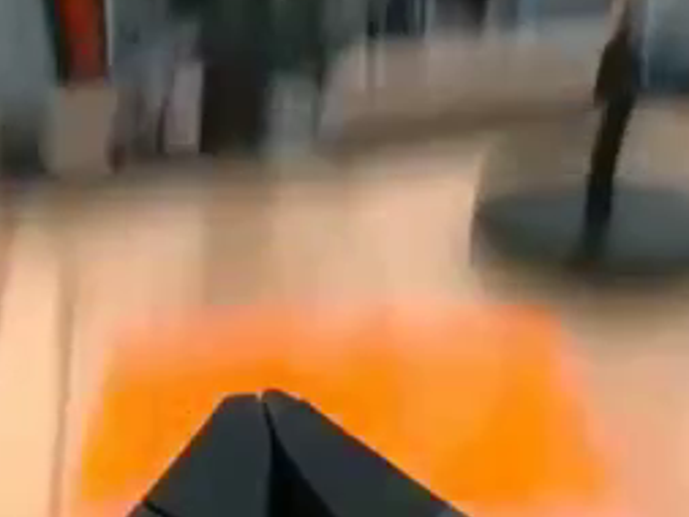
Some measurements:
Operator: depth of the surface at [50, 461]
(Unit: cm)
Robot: Approx. 42.8 cm
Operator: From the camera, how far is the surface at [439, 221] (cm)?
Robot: Approx. 64.0 cm
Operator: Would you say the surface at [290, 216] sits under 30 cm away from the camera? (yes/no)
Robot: No
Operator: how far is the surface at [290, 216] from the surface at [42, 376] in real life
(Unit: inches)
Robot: Approx. 9.3 in
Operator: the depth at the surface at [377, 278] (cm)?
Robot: Approx. 57.7 cm
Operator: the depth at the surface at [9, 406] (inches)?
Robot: Approx. 18.4 in
